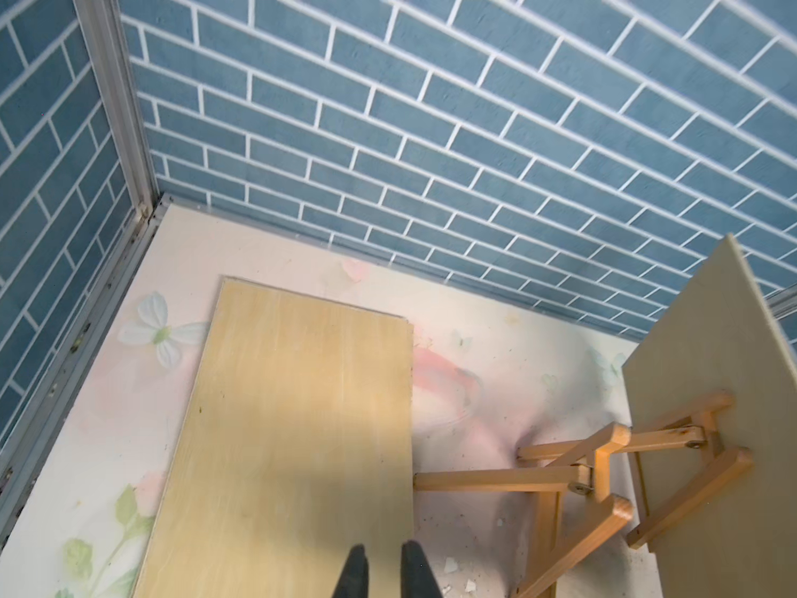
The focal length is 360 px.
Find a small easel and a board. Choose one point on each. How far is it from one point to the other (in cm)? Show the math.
Small easel: pixel (576, 471), depth ≈ 34.6 cm
Board: pixel (287, 484), depth ≈ 44.5 cm
Gap in the image plane ≈ 30.9 cm
Depth gap = 44.5 − 34.6 = 9.9 cm
Total distance = √(gap in the image plane² + depth gap²) = √(30.9² + 9.9²) = 32.4 cm
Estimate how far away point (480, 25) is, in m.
0.405
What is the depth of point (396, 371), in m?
0.577
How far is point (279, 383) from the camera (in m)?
0.503
